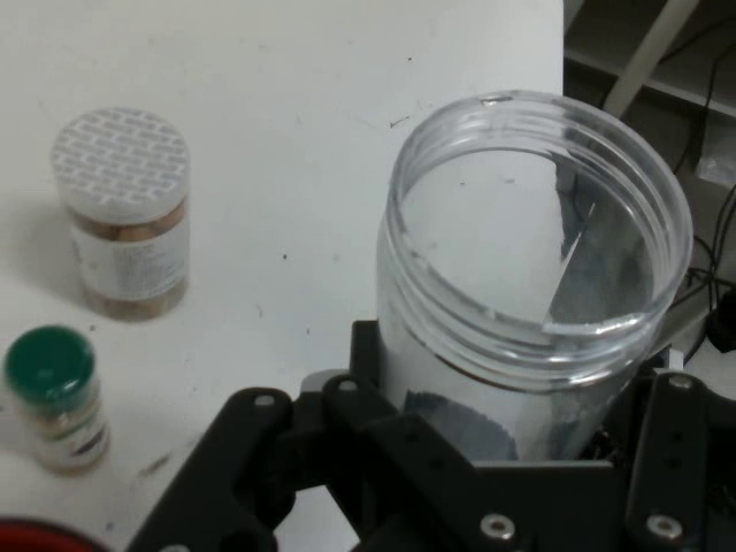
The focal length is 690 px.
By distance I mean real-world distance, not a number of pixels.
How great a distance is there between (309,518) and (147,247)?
0.568 ft

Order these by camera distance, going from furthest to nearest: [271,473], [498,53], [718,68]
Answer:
[718,68], [498,53], [271,473]

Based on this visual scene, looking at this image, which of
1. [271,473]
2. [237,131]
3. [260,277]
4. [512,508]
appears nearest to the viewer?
[512,508]

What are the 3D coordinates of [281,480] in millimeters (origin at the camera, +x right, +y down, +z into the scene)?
(-17, 40, 136)

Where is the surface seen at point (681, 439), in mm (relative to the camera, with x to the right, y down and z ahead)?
(53, 28, 120)

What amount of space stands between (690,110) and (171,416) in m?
1.463

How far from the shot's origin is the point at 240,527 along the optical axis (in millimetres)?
101

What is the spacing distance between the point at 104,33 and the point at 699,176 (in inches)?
47.37

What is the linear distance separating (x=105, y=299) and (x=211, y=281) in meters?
0.071

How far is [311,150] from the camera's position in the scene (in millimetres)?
529

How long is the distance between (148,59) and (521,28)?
1.126ft

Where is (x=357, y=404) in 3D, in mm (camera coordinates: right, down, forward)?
(-2, 25, 136)

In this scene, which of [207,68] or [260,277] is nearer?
[260,277]

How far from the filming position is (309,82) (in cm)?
56.5

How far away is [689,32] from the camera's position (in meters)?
1.156

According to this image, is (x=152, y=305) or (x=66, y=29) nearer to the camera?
(x=152, y=305)

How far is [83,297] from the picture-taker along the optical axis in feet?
1.402

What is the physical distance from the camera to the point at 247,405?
13.7 cm

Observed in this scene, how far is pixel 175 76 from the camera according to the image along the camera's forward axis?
1.761 ft

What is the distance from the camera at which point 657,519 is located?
0.322 feet

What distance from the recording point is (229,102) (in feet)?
1.756

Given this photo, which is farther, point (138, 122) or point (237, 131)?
point (237, 131)

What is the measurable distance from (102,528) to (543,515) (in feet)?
1.051
